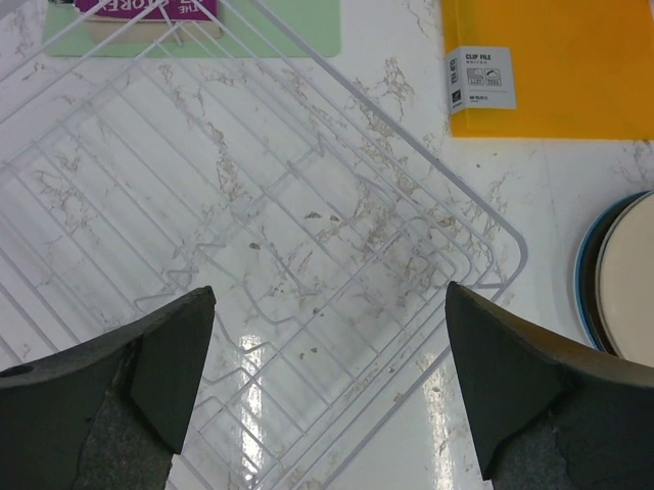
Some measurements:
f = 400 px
How much approach distance remains between the fingertips and the dish rack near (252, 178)? A rough figure will do. 21 cm
Right or left: which way to slide the gripper toward the dish rack? left
